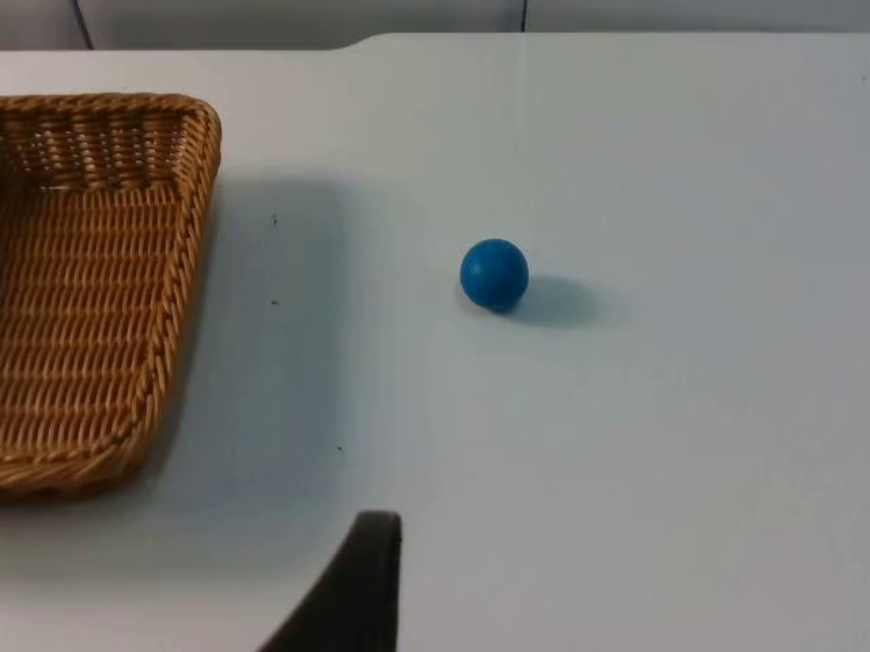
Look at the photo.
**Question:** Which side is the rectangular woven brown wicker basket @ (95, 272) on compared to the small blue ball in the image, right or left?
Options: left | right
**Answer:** left

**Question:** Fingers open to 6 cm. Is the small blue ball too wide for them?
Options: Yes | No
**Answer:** No

